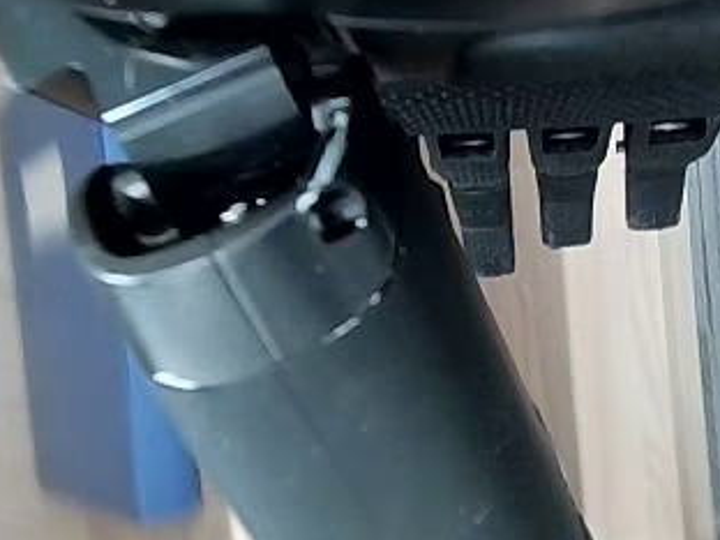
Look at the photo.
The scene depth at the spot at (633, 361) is 605mm.
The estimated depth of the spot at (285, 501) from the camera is 70mm.
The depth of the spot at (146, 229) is 69mm.
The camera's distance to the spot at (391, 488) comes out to 68mm.
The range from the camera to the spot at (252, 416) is 66mm.
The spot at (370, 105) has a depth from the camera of 66mm.
